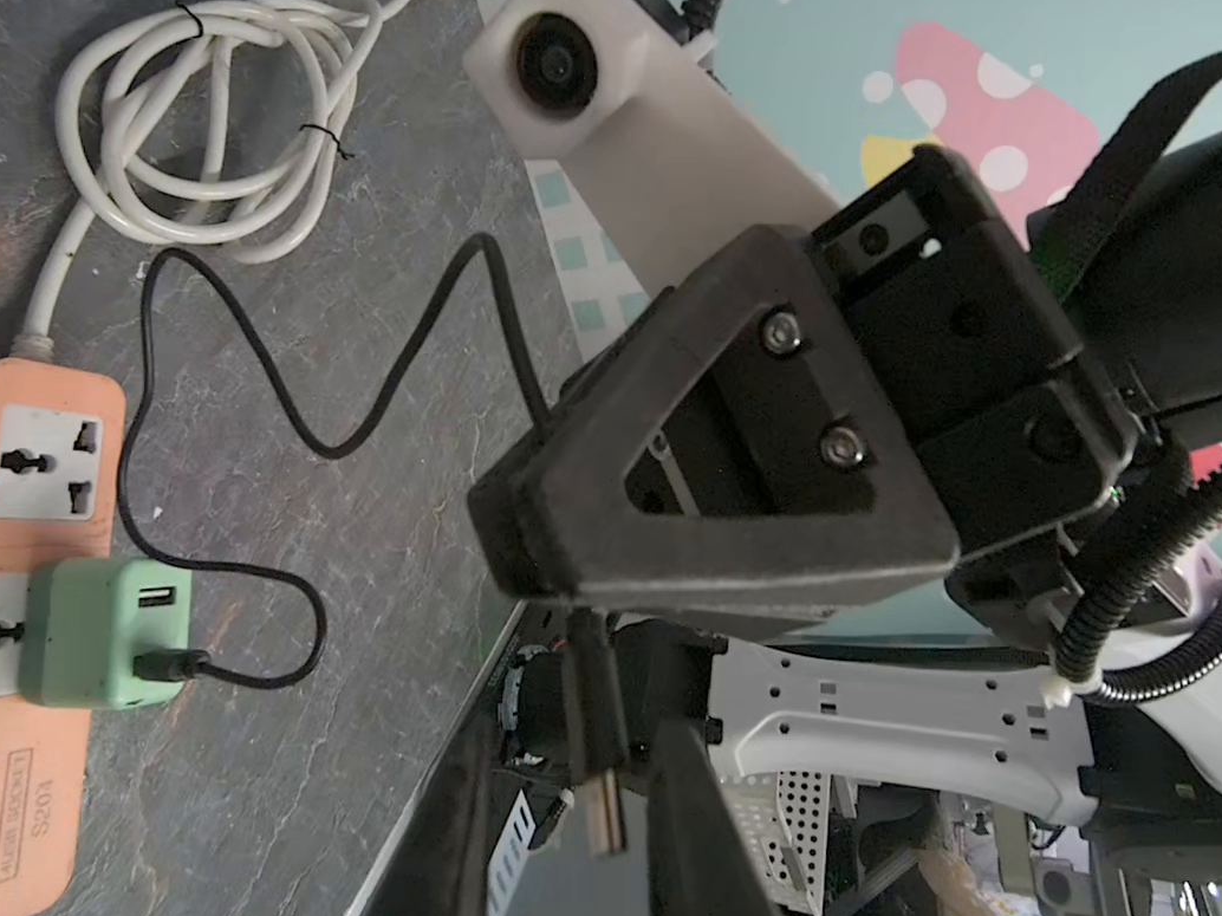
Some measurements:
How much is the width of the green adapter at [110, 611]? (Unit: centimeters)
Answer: Close to 5.2 cm.
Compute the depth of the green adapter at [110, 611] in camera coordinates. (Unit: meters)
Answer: Close to 0.233 m.
